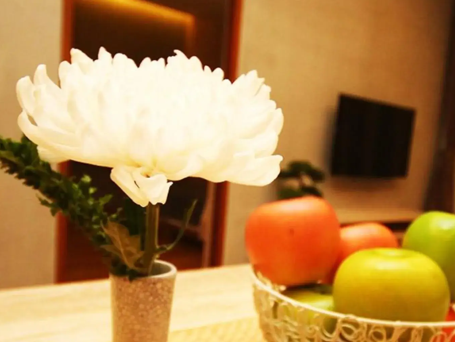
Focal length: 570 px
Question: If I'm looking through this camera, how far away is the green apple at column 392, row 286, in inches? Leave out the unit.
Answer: 15.0

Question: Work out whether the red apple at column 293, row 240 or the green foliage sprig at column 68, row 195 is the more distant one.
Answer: red apple

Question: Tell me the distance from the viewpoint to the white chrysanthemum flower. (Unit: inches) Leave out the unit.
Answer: 10.8

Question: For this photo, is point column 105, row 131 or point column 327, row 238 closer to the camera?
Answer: point column 105, row 131

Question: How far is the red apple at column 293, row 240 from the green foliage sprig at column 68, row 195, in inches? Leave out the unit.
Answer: 7.5

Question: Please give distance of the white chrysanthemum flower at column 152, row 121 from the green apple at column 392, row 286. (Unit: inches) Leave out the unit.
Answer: 7.8

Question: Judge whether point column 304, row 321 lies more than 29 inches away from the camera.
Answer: nope

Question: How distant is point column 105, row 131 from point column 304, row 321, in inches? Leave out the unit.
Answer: 7.7

